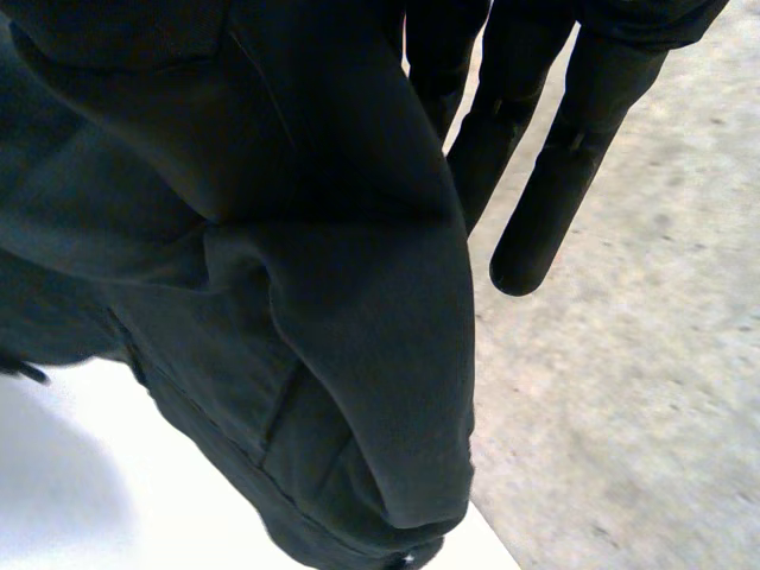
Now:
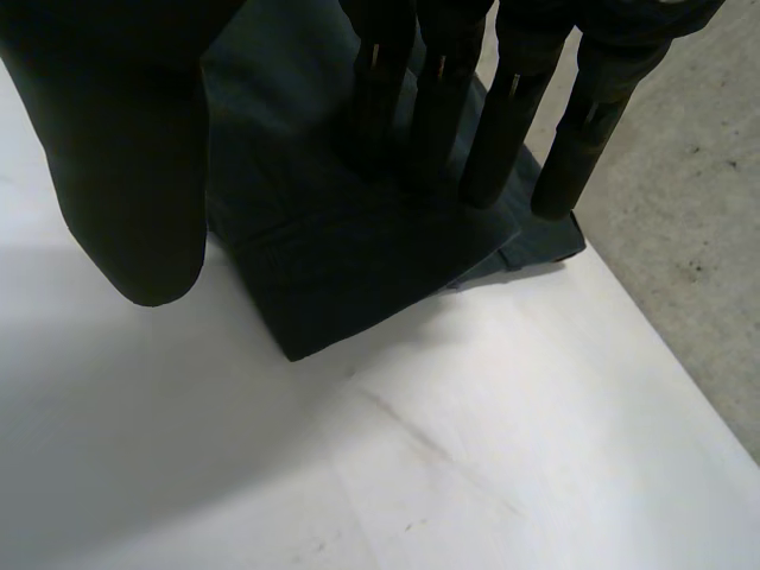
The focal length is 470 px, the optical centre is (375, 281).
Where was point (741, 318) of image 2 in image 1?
[502, 448]
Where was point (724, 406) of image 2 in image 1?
[502, 530]
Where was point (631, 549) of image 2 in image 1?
out of view
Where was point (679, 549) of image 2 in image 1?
out of view
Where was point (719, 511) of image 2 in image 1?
out of view
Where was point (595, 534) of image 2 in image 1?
out of view
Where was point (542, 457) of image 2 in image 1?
out of view
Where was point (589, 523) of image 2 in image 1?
out of view
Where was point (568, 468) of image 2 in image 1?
out of view
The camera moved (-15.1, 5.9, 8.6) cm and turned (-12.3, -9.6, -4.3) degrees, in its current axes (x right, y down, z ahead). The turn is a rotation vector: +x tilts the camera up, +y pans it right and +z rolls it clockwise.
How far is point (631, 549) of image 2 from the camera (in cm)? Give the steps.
In image 1: out of view, so can't triangulate
Depth by eye ≈ 21.5 cm
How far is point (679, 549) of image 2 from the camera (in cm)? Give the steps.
In image 1: out of view, so can't triangulate
Depth by eye ≈ 24.7 cm
